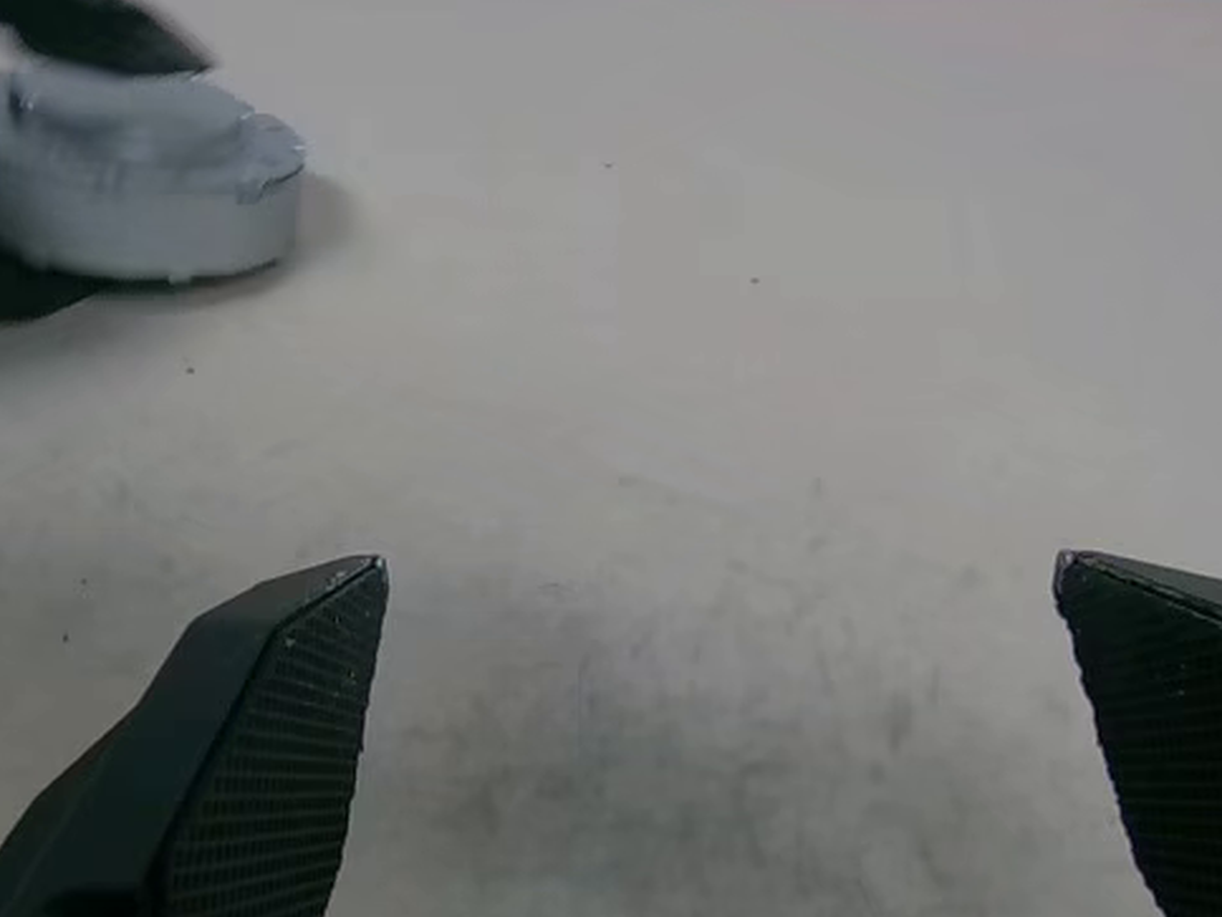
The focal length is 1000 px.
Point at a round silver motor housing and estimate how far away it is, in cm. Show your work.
Pixel: (104, 175)
Opposite edges: (107, 275), (125, 79)
Size in the image = √((125 − 107)² + (275 − 79)²) = 197 px
Physical size ≈ 4.9 cm
Distance = focal length × physical size / size in the image = 1000 × 4.9 / 197 = 24.9 cm
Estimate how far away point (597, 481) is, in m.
0.24
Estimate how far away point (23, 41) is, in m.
0.23
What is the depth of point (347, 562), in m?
0.10
